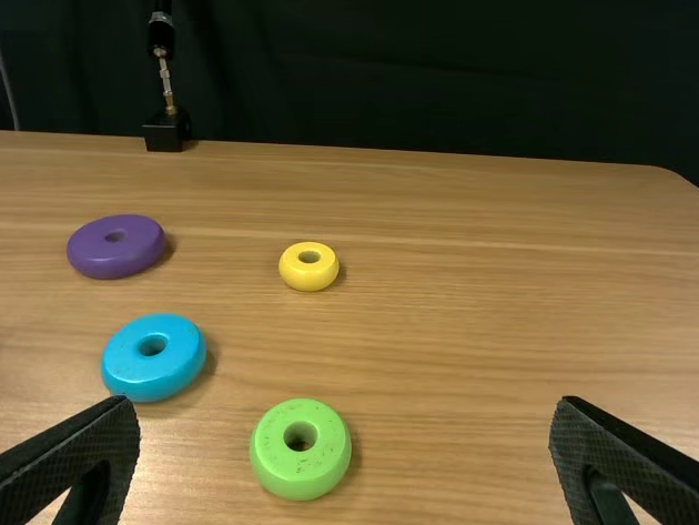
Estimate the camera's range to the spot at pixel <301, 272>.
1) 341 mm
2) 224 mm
1)
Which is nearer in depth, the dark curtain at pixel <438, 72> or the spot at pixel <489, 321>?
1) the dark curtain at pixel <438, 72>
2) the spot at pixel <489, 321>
2)
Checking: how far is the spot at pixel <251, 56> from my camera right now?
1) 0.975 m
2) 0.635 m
2)
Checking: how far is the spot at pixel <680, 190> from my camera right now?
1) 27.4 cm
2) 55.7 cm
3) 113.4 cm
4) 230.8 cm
2)
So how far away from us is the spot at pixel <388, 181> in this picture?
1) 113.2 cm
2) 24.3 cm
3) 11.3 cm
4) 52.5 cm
4)
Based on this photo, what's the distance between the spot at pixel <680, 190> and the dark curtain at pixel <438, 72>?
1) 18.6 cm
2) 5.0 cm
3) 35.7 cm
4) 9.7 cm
3)
